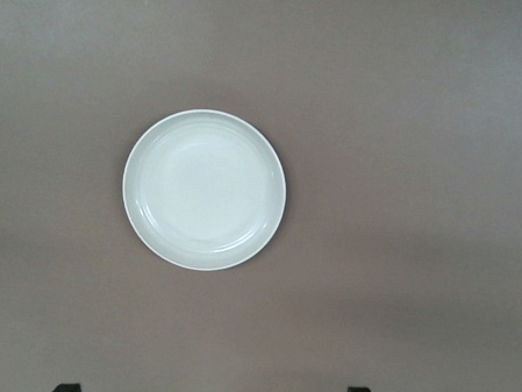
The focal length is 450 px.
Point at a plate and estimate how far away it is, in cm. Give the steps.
Position in the image: (205, 185)
Edge pixels: (146, 131), (262, 247)
Apparent size = √((262 − 146)² + (247 − 131)²) = 164 px
True size ≈ 20.0 cm
Distance from the camera = focal length × true size / apparent size = 450 × 20.0 / 164 = 54.9 cm
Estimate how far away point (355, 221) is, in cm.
57.9
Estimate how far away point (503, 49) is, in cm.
51.8
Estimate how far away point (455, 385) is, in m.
0.639
